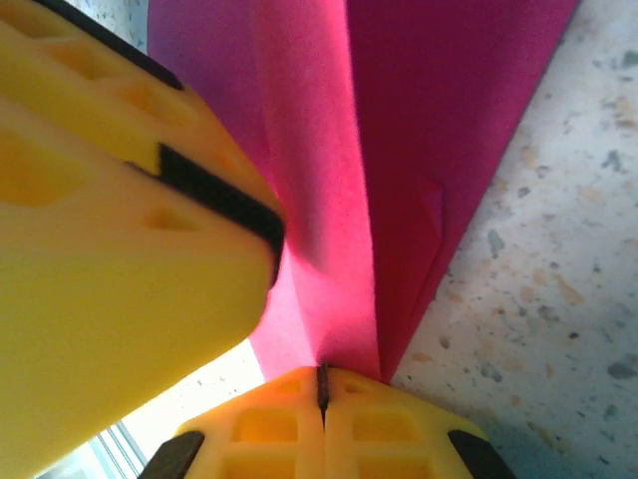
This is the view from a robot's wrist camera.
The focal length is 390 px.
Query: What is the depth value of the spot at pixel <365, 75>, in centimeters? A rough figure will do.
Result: Roughly 6 cm.
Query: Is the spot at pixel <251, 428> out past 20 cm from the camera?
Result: No.
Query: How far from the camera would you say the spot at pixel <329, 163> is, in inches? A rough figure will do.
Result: Roughly 3 in.
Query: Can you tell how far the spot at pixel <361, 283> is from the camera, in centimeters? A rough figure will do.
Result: Roughly 8 cm.
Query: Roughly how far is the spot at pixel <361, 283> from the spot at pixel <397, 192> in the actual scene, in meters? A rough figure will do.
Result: Roughly 0.02 m.
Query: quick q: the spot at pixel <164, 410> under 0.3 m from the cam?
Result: Yes.
